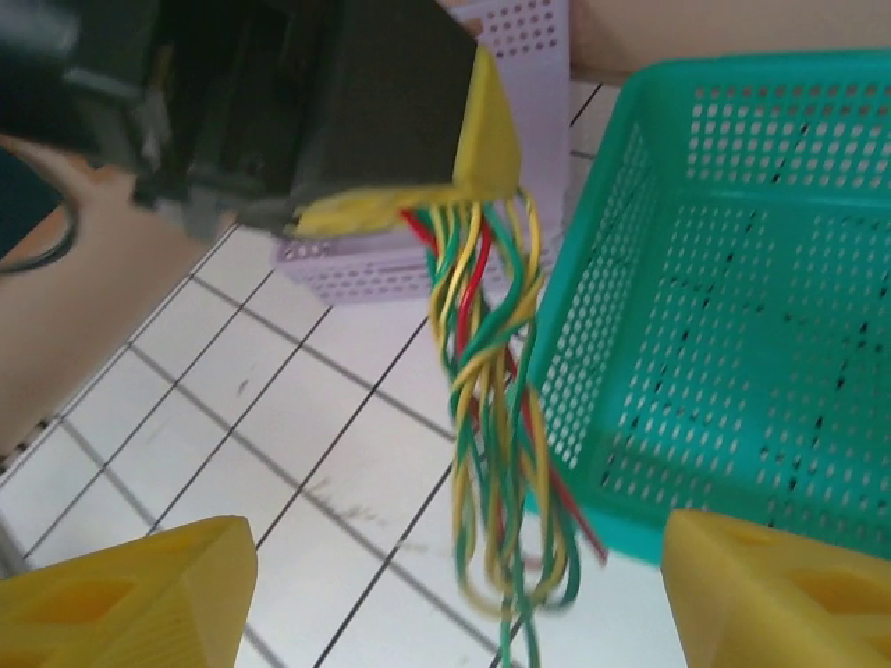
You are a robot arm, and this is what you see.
Query: Starting at the middle of the photo, does the path to the teal basket seen at x=713, y=365 head away from or towards the left border? Answer in JSON.
Result: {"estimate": "away from"}
Query: Which way should the gripper drift, right or left, to steer clear of the teal basket seen at x=713, y=365? Answer in JSON.
Result: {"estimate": "left"}
Query: A puck slides from the tile seen at x=308, y=404 horizontally toward the left border of the image. Will it go over the image's central vertical line? Answer in JSON.
Result: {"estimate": "no"}
Query: To retreat from the tile seen at x=308, y=404, should a gripper at the image's centre head right or left in the picture? Answer in JSON.
Result: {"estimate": "right"}
